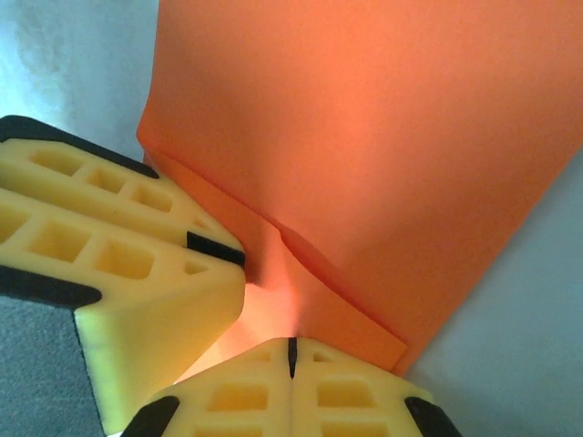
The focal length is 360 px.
How far do you reckon the spot at <355, 363> is from the spot at <190, 258>, in cm? No need to be exact. Number only.
Answer:
4
From this vantage point, how far off is the spot at <119, 269>, in cm? No need to be exact. Number only.
Answer:
7
What is the depth value of the spot at <355, 330>, in cm? No need to be exact. Number only.
Answer:
8
From where this photo was taken, how far away is the spot at <355, 363>, in cm? No need to be exact. Number only.
Answer:
8
I need to know if the spot at <299, 75> is closer than 10 cm to the camera.
Answer:
Yep.
camera to the spot at <200, 302> distance pls
Answer in cm. No need to be exact. Number only.
Answer:
8
